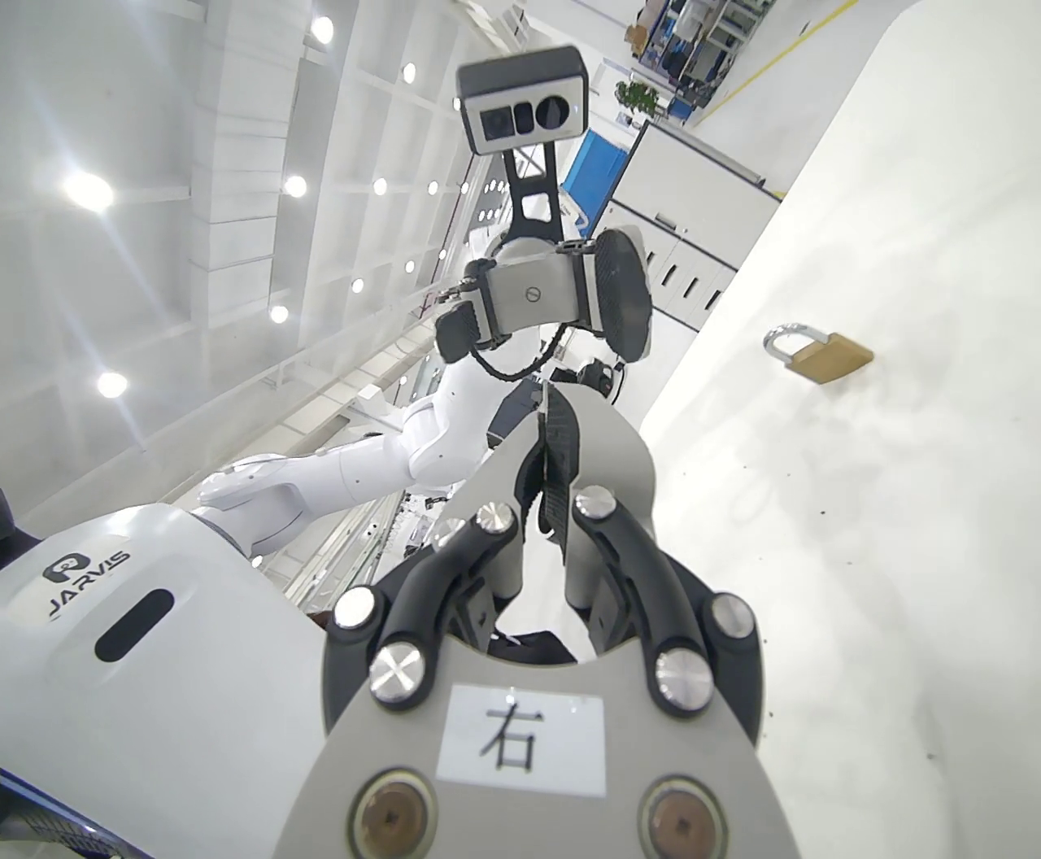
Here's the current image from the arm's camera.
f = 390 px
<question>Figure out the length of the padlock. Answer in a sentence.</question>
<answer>The overall length of the padlock works out to 63 millimetres.</answer>
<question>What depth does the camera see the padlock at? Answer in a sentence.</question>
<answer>From the viewpoint of this photo, the padlock is 271 millimetres away.</answer>
